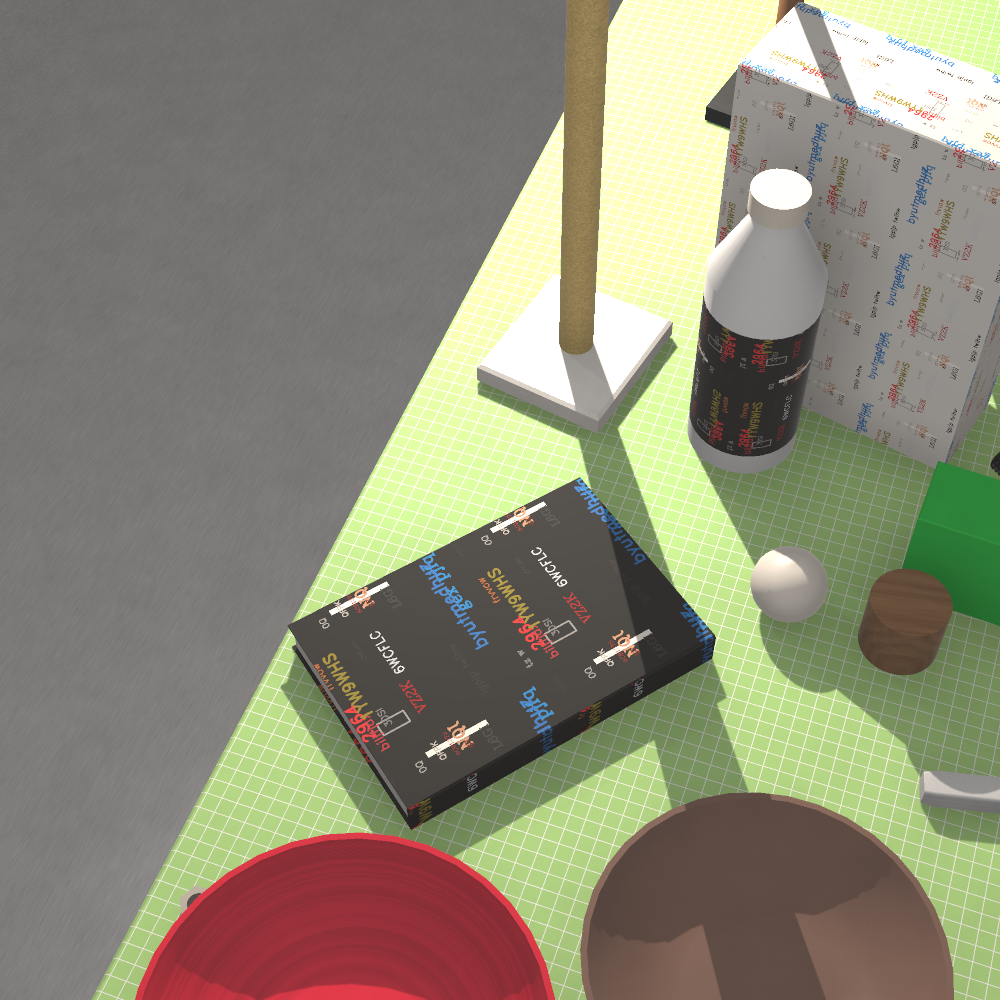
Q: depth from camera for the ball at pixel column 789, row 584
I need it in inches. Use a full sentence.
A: The scene depth at the ball at pixel column 789, row 584 is 31.8 inches.
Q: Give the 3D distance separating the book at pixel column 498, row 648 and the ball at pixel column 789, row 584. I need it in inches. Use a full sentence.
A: A string stretched from the book at pixel column 498, row 648 to the ball at pixel column 789, row 584 would measure 6.0 inches.
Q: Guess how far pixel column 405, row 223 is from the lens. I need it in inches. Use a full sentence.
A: In this image, the depth of pixel column 405, row 223 is roughly 82.3 inches.
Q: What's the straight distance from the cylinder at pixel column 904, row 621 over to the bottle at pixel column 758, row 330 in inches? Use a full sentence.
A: The straight-line distance between the cylinder at pixel column 904, row 621 and the bottle at pixel column 758, row 330 is 6.5 inches.
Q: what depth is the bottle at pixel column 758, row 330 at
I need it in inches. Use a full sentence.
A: The picture puts the bottle at pixel column 758, row 330 at a depth of 31.8 inches.
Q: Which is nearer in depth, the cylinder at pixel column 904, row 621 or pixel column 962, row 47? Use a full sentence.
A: Depth-wise, of the cylinder at pixel column 904, row 621 and pixel column 962, row 47, the nearer is the cylinder at pixel column 904, row 621.
